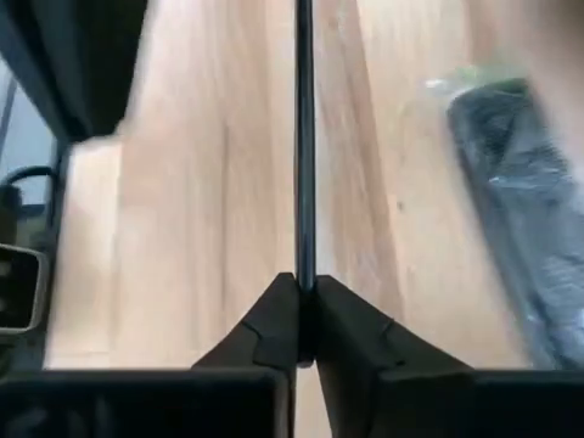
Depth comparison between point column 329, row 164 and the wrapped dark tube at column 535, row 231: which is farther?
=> point column 329, row 164
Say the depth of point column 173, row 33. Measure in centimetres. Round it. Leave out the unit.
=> 23
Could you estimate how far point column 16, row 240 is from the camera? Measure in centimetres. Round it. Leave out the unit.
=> 20
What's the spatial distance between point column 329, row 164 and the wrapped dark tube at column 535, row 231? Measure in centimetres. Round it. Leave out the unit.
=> 7
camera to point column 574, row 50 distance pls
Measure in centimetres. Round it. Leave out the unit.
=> 14
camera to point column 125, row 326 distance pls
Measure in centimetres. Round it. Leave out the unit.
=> 18
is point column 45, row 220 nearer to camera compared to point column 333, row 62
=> no
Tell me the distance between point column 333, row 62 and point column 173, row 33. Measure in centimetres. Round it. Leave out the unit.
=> 11
